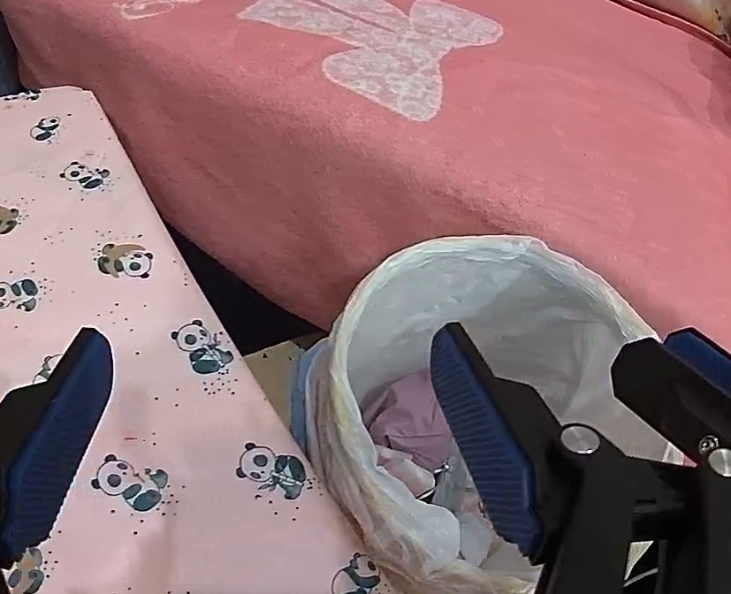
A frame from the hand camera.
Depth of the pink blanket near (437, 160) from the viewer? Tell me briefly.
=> From the viewpoint of this photo, the pink blanket near (437, 160) is 39.0 cm away.
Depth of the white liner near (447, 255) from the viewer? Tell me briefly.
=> From the viewpoint of this photo, the white liner near (447, 255) is 37.3 cm away.
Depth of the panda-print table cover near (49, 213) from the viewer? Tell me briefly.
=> From the viewpoint of this photo, the panda-print table cover near (49, 213) is 31.8 cm away.
